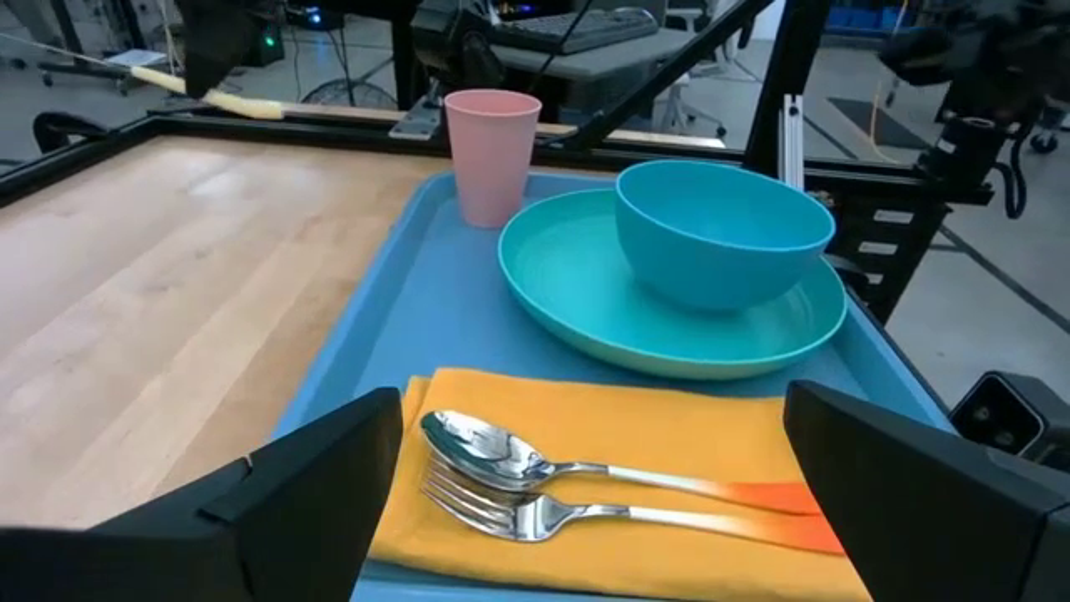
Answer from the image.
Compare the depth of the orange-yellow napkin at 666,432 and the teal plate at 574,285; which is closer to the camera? The orange-yellow napkin is the nearer one.
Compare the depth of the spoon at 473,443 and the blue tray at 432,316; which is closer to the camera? The spoon is the nearer one.
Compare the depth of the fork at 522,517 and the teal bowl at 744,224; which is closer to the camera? The fork is the nearer one.
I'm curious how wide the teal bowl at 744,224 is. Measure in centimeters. Approximately 14.2 centimeters.
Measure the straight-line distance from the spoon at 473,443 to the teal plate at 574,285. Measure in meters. They're about 0.191 meters apart.
